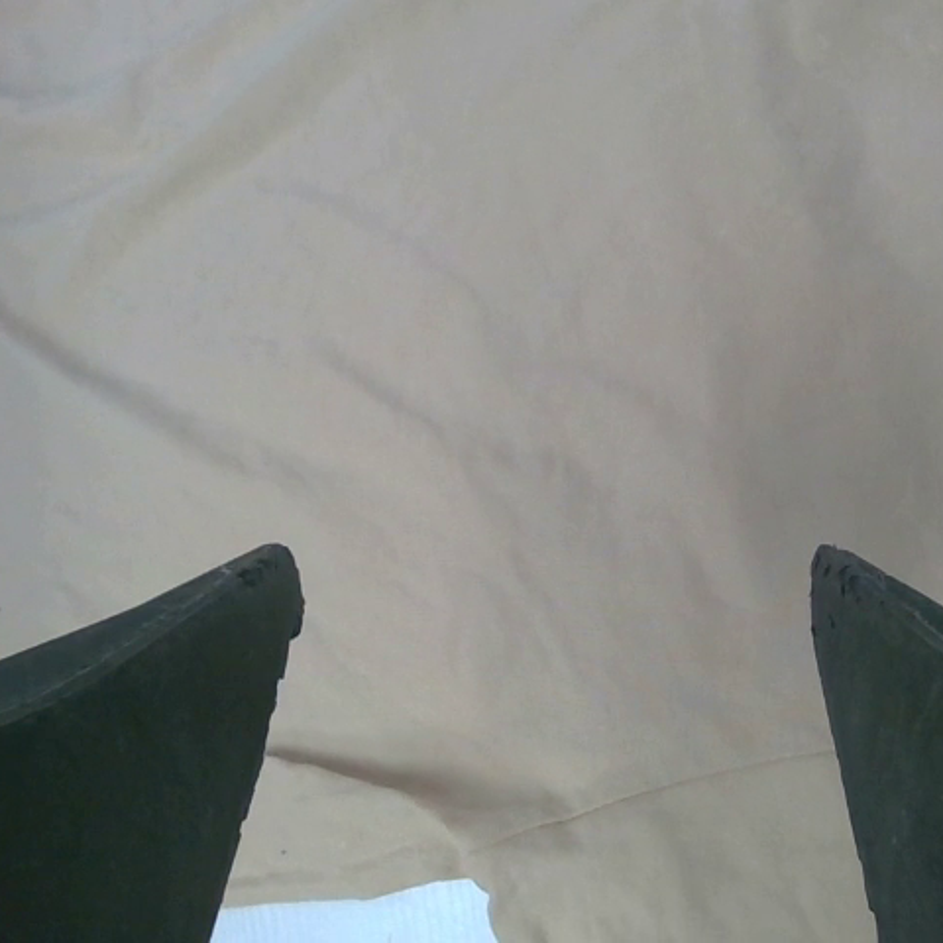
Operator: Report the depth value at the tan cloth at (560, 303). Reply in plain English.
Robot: 0.288 m, roughly.
